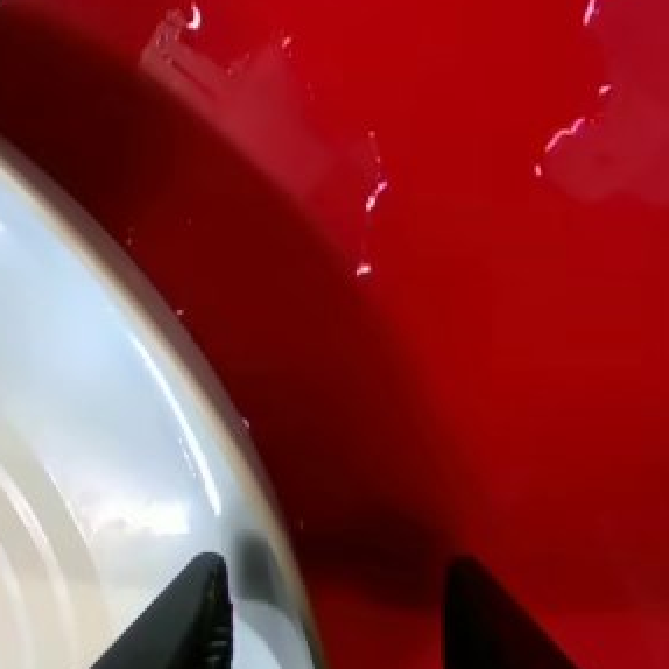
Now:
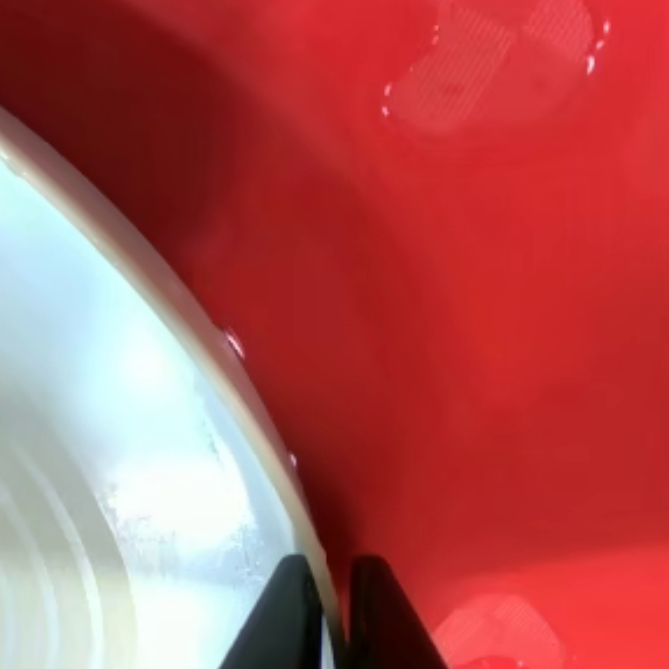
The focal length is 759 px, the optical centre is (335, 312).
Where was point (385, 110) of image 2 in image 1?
[539, 170]
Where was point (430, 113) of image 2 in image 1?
[580, 179]
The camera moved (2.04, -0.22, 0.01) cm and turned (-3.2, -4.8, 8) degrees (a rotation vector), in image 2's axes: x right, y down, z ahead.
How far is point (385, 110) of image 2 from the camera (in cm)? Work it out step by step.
In image 1: (539, 170)
Lens distortion: small
Corrected for the turn = (539, 170) rotated by (3.2, 4.8, -8) degrees = (586, 89)
Parallax in x = 586 - 385 = 201 px
Pixels from centre = 586 - 335 = 251 px
Depth = (focal length × move right - pixels from centre × move ahead) / parallax = (759 × 2.04 - 251 × 0.01) / 201 = (1548.36 - 2.51) / 201 = 1545.85 / 201 = 7.7 cm
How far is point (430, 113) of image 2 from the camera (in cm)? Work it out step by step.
In image 1: (580, 179)
Lens distortion: small
Corrected for the turn = (580, 179) rotated by (3.2, 4.8, -8) degrees = (631, 91)
Parallax in x = 631 - 430 = 201 px
Pixels from centre = 631 - 335 = 296 px
Depth = (focal length × move right - pixels from centre × move ahead) / parallax = (759 × 2.04 - 296 × 0.01) / 201 = (1548.36 - 2.96) / 201 = 1545.4 / 201 = 7.7 cm
